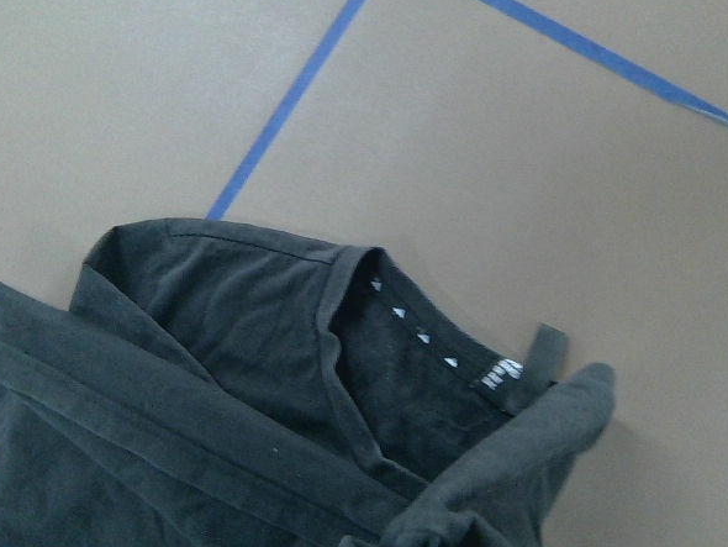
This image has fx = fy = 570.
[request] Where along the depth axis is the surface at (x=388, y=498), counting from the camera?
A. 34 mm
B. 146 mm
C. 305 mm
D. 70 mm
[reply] C. 305 mm
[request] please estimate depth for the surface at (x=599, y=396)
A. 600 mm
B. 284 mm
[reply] B. 284 mm
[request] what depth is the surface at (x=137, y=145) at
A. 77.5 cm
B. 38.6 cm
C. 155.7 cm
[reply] B. 38.6 cm
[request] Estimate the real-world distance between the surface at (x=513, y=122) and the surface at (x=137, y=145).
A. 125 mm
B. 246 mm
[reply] B. 246 mm
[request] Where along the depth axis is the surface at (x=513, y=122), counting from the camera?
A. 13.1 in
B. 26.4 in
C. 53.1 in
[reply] A. 13.1 in
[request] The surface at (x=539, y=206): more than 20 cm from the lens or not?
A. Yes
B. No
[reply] A. Yes
